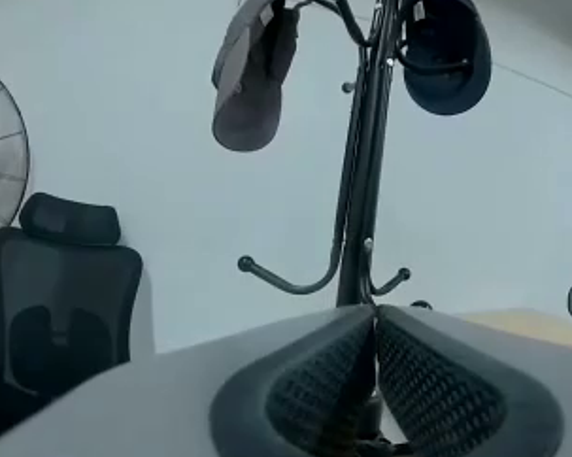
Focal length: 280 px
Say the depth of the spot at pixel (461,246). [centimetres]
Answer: ~122cm.
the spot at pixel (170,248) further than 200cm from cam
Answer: No.
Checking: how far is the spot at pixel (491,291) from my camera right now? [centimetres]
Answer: ~123cm.
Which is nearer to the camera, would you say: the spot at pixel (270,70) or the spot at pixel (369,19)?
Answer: The spot at pixel (270,70).
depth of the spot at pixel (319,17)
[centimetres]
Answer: ~119cm.
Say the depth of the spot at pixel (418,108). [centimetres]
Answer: ~120cm.
